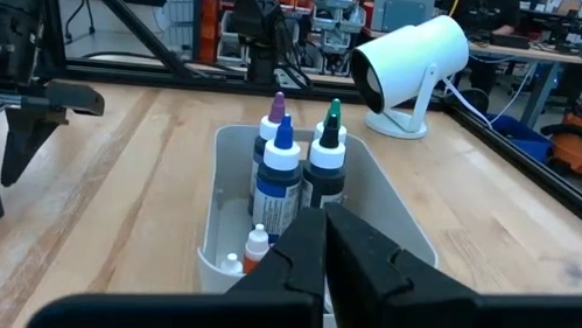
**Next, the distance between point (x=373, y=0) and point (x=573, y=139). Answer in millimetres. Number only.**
1607

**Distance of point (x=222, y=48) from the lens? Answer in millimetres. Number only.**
2296

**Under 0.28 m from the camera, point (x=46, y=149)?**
nope

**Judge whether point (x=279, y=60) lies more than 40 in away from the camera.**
nope

